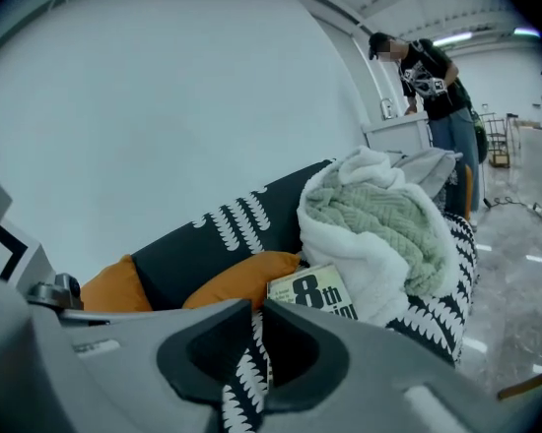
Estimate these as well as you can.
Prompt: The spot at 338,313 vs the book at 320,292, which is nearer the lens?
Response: The spot at 338,313

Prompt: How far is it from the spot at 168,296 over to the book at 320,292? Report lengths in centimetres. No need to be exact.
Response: 43cm

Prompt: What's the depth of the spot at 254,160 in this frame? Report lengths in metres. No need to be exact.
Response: 0.60m

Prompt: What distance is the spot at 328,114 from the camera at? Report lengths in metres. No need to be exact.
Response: 0.83m

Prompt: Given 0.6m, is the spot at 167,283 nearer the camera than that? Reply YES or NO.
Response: YES

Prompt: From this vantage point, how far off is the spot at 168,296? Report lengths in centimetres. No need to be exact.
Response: 36cm

